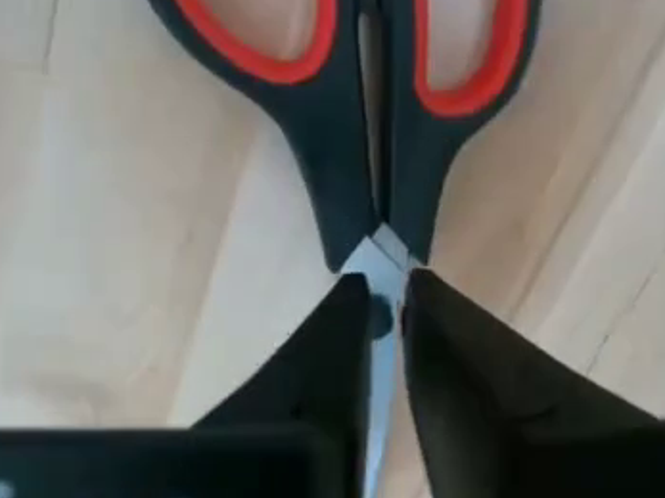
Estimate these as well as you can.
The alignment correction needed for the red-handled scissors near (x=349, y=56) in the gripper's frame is 0.6 centimetres left and 3.8 centimetres up.
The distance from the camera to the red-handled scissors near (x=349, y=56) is 12.0 centimetres.
